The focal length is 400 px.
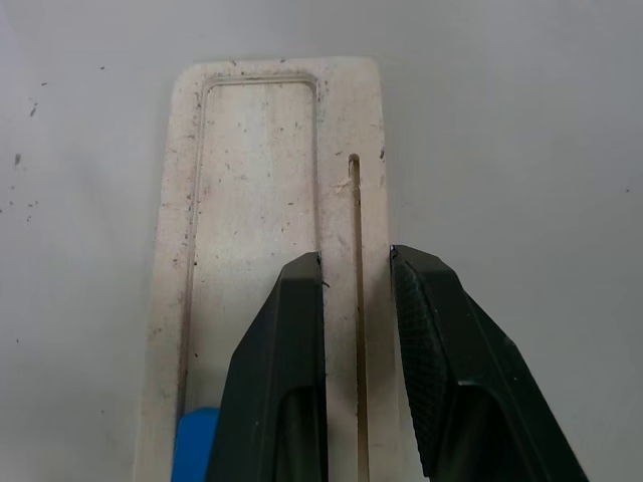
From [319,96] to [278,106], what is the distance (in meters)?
0.012

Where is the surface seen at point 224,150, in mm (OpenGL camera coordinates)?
(-28, 26, -113)

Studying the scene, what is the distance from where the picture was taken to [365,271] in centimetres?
9.9

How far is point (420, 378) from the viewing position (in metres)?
0.073

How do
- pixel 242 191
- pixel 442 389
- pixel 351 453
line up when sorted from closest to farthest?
pixel 442 389, pixel 351 453, pixel 242 191

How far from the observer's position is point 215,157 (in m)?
0.112

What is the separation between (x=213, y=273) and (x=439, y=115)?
0.249 feet

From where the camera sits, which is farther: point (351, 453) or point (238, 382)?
point (351, 453)

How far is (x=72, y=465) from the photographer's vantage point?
96 mm

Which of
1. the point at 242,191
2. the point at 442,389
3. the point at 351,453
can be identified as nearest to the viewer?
the point at 442,389

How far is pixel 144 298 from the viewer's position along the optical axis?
104mm

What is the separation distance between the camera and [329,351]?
3.74 inches

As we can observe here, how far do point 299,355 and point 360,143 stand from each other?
0.065 meters

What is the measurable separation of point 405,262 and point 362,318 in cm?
1.9

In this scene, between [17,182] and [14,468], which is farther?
[17,182]

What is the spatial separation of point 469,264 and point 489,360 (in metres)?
0.041

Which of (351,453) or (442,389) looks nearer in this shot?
(442,389)

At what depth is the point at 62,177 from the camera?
11.7cm

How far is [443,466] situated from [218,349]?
5.8 cm

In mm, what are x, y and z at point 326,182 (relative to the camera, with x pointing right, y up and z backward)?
(1, 16, -106)

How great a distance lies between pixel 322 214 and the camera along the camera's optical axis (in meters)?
0.104

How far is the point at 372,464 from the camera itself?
8.8 centimetres

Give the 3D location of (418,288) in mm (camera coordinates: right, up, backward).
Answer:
(18, -9, -76)
